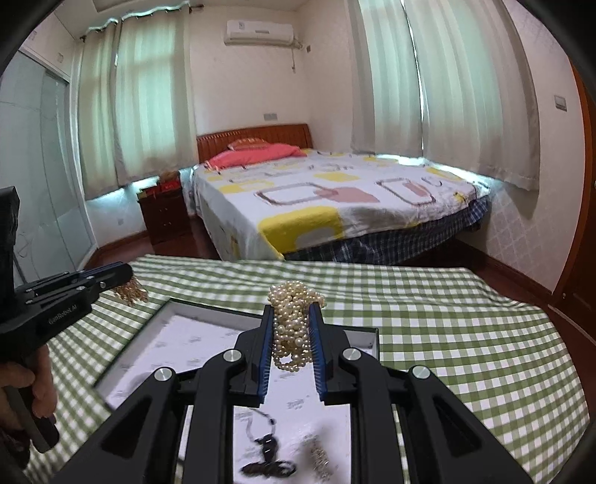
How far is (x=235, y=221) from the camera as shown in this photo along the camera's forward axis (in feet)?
2.142

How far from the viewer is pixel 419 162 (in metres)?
1.414

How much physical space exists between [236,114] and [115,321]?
253.4 centimetres

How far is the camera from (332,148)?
7.683 feet

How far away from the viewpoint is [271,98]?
225.4 cm

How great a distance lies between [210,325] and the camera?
0.329 metres

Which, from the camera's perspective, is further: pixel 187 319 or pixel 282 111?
pixel 282 111

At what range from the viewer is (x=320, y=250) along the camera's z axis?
0.574 metres

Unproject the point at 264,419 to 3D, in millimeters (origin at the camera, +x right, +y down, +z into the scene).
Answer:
(-28, 174, 197)

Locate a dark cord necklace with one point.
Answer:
[266, 452]

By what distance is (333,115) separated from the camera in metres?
2.120

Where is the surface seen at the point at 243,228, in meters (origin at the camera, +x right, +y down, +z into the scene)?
(-0.123, -0.071, 0.587)

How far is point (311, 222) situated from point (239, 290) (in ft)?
0.811

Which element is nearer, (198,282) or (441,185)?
(198,282)

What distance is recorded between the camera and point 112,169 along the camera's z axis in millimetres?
1634

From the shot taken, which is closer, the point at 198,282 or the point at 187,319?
the point at 187,319

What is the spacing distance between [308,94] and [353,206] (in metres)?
2.543

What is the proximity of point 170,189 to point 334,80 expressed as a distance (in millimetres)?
2009
